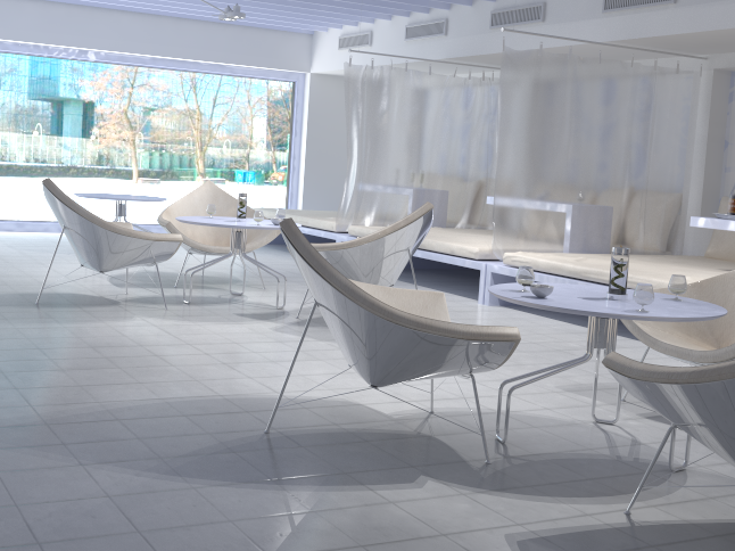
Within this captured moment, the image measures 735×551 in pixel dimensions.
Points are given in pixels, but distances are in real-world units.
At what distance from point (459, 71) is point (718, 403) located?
8502 millimetres

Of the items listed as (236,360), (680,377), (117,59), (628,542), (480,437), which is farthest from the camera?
(117,59)

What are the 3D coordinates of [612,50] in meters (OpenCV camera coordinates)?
(1.99, -1.83, 8.25)

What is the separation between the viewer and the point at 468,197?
9.92 meters

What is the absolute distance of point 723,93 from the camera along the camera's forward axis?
26.9ft

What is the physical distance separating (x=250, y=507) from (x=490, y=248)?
4953 mm

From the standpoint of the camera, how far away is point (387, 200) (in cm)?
944

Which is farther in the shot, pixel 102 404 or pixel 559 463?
pixel 102 404

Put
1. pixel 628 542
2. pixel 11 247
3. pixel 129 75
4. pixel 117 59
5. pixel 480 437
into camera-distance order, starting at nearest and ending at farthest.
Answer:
pixel 628 542 < pixel 480 437 < pixel 11 247 < pixel 117 59 < pixel 129 75

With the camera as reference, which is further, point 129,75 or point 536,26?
point 129,75

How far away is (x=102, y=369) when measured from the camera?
4.35 m

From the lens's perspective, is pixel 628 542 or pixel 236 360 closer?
pixel 628 542

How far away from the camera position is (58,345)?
4787 millimetres

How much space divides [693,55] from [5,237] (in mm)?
6622

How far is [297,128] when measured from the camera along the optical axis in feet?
39.7

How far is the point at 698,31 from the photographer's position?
6.98 metres

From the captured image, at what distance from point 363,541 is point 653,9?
227 inches

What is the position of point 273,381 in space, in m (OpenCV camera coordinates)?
(-0.41, 0.46, 4.36)

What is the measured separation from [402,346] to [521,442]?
73 centimetres

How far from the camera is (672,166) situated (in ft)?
26.8

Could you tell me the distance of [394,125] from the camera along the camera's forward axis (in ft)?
30.7

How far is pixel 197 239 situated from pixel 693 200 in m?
4.00

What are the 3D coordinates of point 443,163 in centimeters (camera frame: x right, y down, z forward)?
(72, -108, 969)
